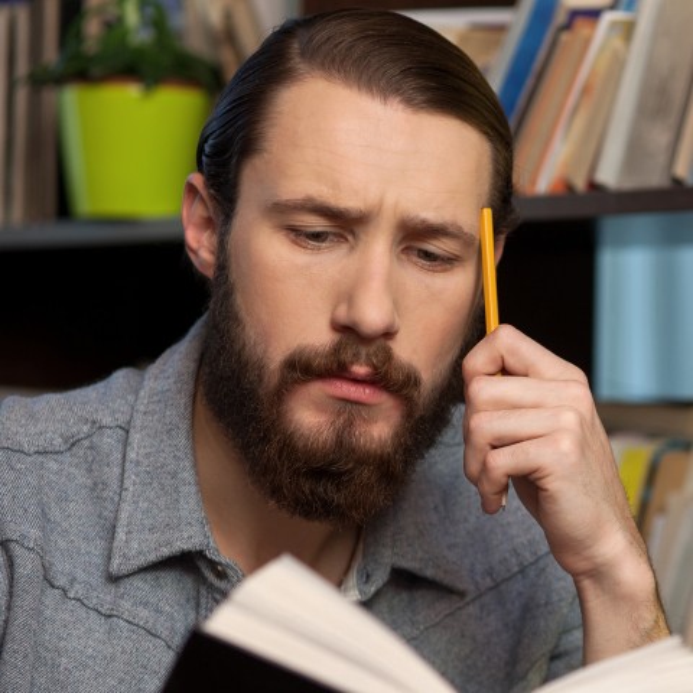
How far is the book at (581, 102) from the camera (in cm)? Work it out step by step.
Endpoints: (616, 10), (559, 192)
Real size ~ 11.0 cm
Size in the image = sqrt((616 - 559)**2 + (192 - 10)**2) = 191 px
Focal length ~ 2230 px
Depth = focal length * real size / size in the image = 2230 * 11.0 / 191 = 128.4 cm
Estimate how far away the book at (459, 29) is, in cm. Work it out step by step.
Endpoints: (402, 11), (486, 75)
Real size ~ 6.6 cm
Size in the image = sqrt((486 - 402)**2 + (75 - 11)**2) = 106 px
Depth = focal length * real size / size in the image = 2230 * 6.6 / 106 = 138.8 cm
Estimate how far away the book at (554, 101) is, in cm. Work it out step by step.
Endpoints: (583, 14), (515, 191)
Real size ~ 11.0 cm
Size in the image = sqrt((583 - 515)**2 + (191 - 14)**2) = 190 px
Depth = focal length * real size / size in the image = 2230 * 11.0 / 190 = 129.1 cm
